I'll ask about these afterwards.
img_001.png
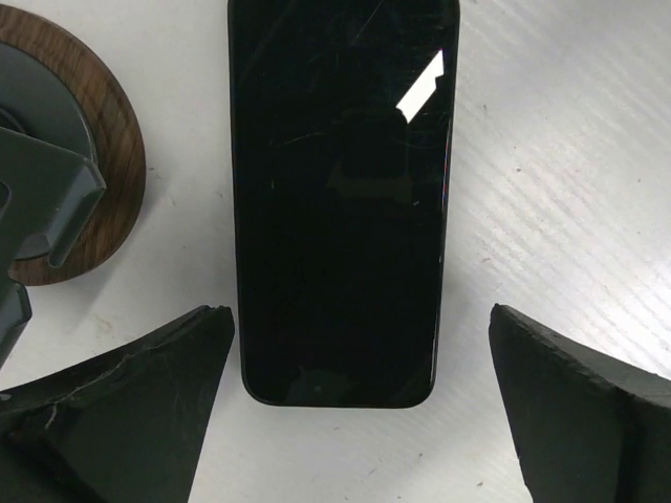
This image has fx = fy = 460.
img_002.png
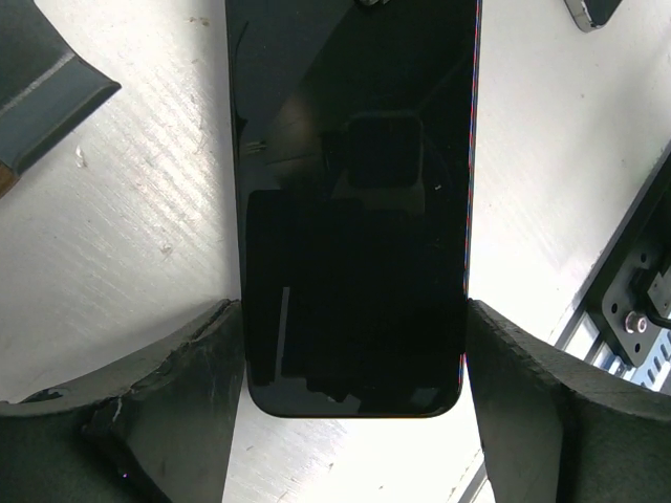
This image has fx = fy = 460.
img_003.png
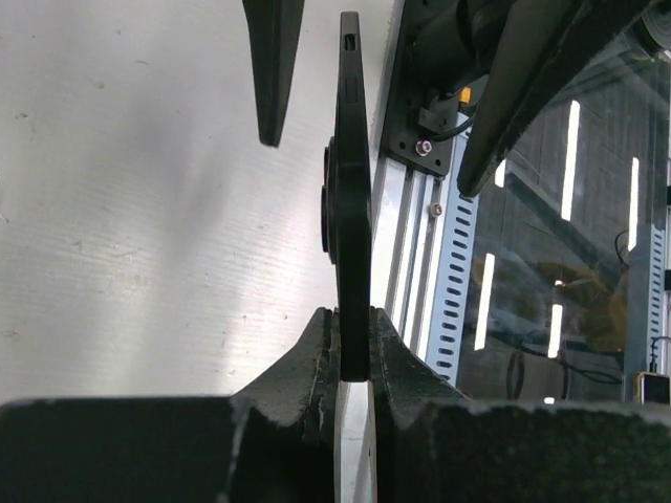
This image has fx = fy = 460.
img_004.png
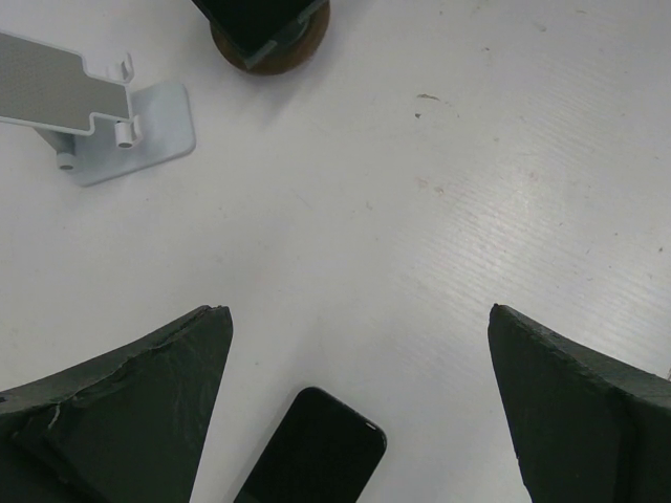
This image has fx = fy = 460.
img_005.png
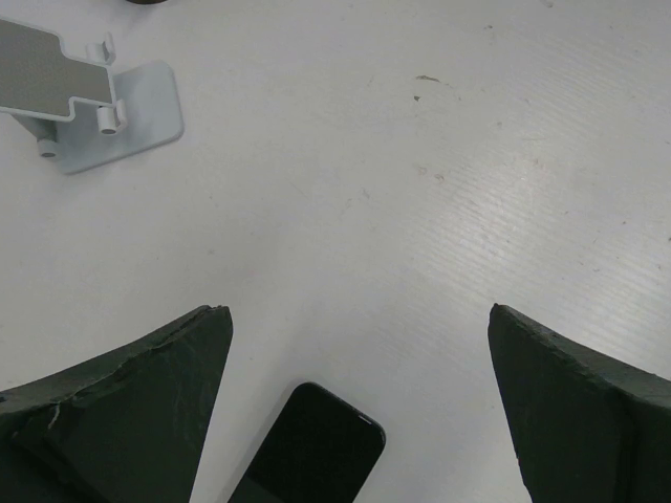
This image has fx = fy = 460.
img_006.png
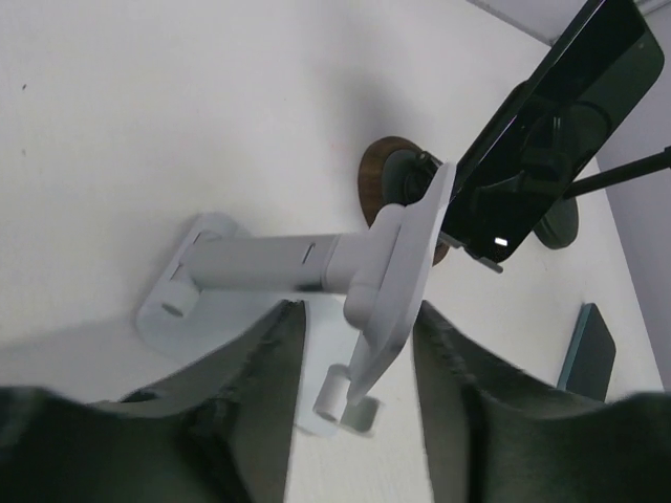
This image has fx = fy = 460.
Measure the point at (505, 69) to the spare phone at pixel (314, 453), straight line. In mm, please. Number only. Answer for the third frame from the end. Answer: 306
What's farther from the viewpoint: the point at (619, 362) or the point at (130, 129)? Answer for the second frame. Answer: point at (619, 362)
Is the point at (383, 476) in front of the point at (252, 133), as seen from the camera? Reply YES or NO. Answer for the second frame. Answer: NO
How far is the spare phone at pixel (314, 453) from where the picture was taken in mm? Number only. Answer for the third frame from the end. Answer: 310
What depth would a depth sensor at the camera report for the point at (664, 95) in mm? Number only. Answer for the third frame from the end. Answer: 303
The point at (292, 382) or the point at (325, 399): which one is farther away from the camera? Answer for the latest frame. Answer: point at (325, 399)
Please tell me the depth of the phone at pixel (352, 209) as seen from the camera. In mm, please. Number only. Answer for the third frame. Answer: 93
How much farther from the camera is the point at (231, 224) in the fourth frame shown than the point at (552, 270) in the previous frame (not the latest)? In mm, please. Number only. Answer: 74
